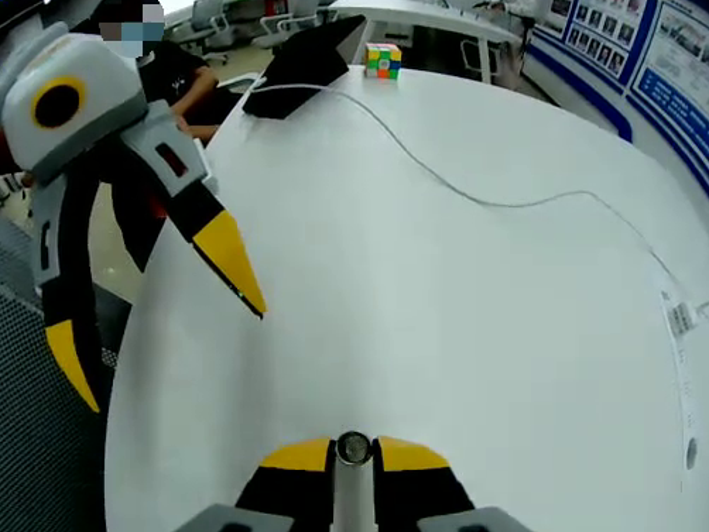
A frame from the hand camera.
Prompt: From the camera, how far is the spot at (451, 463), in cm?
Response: It's roughly 14.6 cm from the lens.

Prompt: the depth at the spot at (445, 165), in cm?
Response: The camera is 30.0 cm from the spot at (445, 165).

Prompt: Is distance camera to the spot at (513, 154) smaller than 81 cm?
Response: yep

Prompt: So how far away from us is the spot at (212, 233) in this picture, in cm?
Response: Roughly 11.6 cm.

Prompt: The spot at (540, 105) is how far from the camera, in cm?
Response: About 46.9 cm.

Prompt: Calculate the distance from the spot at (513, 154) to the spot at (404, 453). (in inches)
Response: It's about 14.9 in.

